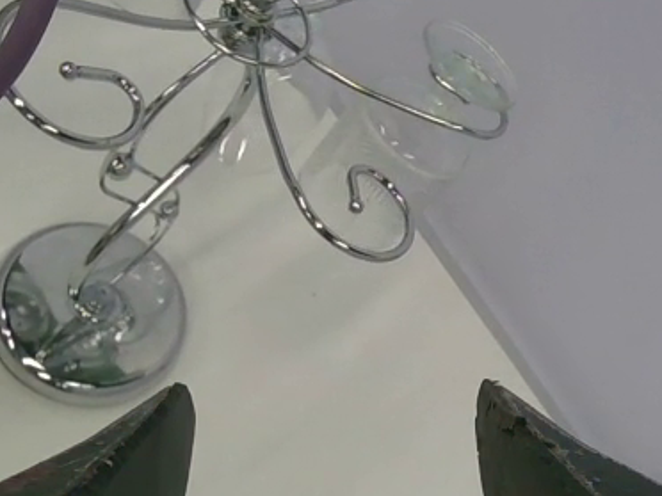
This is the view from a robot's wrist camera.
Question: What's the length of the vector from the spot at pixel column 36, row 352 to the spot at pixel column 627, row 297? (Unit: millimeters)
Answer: 532

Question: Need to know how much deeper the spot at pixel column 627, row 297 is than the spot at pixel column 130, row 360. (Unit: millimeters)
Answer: 127

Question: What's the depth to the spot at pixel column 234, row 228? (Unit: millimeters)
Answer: 648

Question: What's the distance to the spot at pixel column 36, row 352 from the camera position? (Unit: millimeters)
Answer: 507

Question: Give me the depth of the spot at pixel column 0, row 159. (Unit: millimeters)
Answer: 564

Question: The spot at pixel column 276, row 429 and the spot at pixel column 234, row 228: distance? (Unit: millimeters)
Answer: 187

